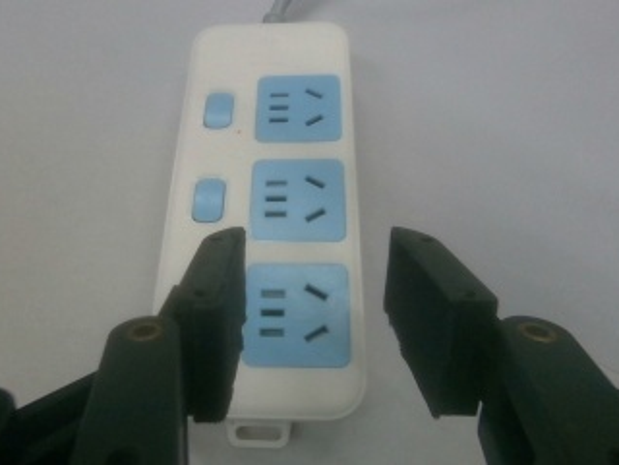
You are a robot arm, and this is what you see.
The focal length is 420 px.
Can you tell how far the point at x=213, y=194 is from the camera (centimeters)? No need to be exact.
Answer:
16 cm.
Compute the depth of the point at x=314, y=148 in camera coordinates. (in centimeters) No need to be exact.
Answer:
16 cm.
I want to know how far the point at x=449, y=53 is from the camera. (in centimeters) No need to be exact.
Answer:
22 cm.
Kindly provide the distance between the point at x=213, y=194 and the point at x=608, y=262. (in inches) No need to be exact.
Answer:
6 in.
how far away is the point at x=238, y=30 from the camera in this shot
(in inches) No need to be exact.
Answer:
8 in.
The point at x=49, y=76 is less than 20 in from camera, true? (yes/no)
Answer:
Yes.
